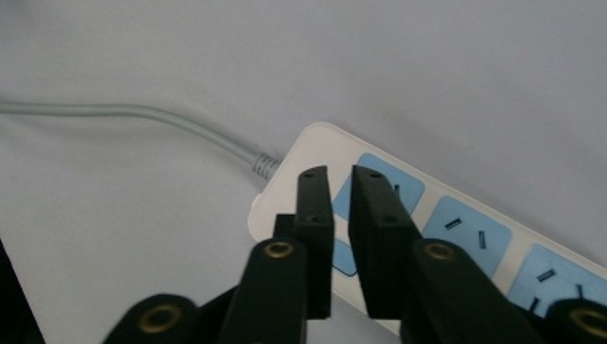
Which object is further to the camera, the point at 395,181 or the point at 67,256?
the point at 67,256

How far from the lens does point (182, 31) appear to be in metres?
0.243

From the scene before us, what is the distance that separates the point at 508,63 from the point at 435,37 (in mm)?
45

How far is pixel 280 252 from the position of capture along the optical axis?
66 millimetres

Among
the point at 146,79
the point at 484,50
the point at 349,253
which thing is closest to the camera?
the point at 349,253

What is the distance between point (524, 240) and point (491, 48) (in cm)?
11.9

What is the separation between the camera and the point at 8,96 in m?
0.250

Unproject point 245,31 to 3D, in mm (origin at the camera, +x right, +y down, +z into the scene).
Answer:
(-40, -96, 236)

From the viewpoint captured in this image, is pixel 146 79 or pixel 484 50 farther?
pixel 146 79

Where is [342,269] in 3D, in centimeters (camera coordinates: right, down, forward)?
(1.8, 4.4, 15.9)

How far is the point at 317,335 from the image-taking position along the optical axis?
180mm

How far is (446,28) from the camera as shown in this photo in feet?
0.704

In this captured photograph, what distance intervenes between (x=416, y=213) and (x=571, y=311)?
0.360 ft

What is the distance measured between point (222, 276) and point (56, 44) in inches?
8.58

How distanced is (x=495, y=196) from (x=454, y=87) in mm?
67

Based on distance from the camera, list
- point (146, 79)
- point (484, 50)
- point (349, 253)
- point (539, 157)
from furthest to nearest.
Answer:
point (146, 79), point (484, 50), point (539, 157), point (349, 253)

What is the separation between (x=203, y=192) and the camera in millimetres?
209

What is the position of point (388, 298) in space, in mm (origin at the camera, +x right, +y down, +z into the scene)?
(17, 25, 70)

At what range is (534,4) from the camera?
0.689 ft

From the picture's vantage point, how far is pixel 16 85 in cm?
25.2

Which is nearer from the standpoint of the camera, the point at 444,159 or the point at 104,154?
the point at 444,159

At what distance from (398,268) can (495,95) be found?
171mm

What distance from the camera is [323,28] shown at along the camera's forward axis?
0.228m
